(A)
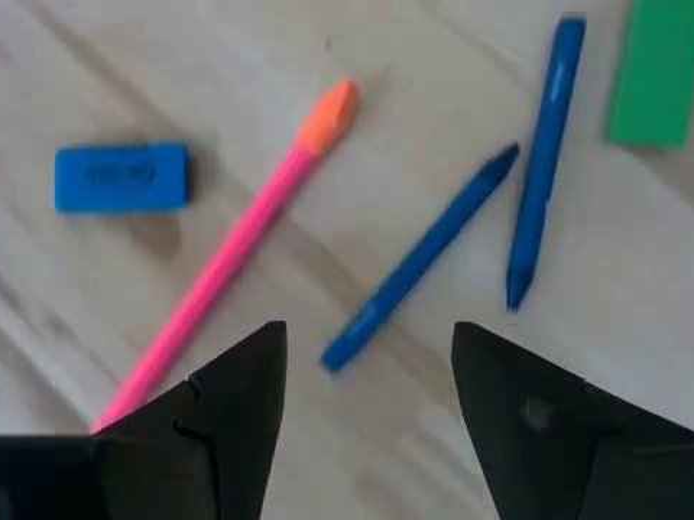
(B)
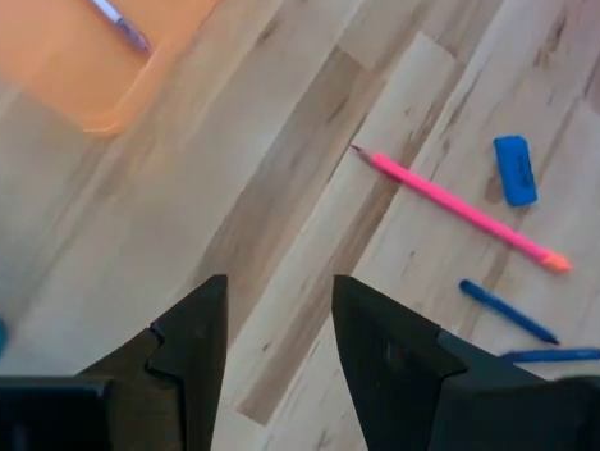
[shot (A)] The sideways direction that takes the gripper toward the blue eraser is left.
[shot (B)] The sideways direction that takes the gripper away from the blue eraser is left.
